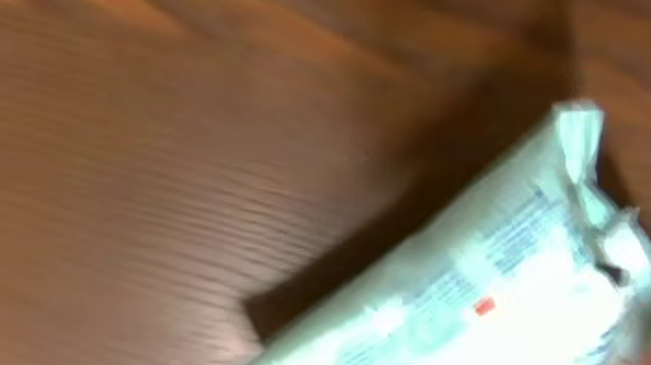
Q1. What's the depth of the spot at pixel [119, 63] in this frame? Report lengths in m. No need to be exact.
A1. 0.20 metres, roughly.

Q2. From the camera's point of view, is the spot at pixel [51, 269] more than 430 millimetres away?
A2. no

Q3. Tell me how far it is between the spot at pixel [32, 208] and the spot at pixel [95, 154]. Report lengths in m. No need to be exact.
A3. About 0.03 metres, straight-line.

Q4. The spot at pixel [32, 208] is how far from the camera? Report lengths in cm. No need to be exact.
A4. It's about 21 centimetres away.

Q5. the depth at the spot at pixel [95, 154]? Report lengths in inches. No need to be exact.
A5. About 8 inches.

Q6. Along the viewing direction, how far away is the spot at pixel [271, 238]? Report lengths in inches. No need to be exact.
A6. Approximately 8 inches.

